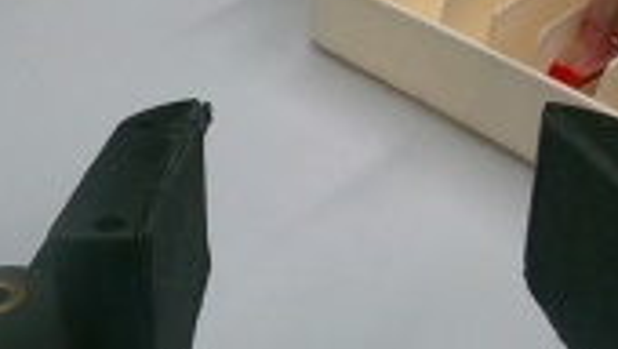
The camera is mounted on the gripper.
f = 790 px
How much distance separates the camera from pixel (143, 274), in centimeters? 7.9 cm
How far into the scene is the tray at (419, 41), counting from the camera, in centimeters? 34.5 cm
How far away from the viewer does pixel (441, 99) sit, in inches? 14.1 in
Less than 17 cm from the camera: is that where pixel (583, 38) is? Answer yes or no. No
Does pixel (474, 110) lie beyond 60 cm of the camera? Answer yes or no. No
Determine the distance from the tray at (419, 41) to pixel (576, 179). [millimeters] 253 mm
